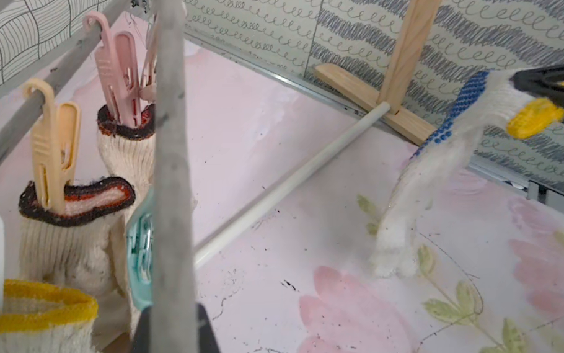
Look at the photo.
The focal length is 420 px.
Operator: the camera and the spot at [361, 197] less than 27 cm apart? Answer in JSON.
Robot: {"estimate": false}
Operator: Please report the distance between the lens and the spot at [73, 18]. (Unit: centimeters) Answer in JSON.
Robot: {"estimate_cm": 60}
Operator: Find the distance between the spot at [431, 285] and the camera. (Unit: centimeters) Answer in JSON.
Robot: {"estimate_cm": 48}
